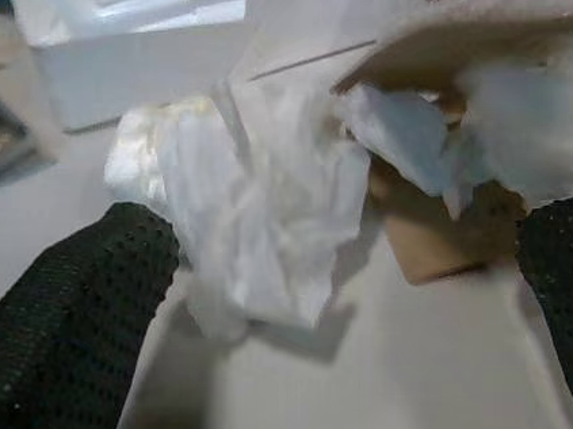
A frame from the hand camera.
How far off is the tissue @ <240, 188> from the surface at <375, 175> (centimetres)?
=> 3.9cm
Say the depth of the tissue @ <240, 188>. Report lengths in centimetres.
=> 10.9cm
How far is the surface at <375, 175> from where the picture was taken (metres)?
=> 0.132m
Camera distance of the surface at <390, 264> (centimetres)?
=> 12.3cm
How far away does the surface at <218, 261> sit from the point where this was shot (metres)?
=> 0.104m
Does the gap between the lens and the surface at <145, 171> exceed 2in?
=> yes
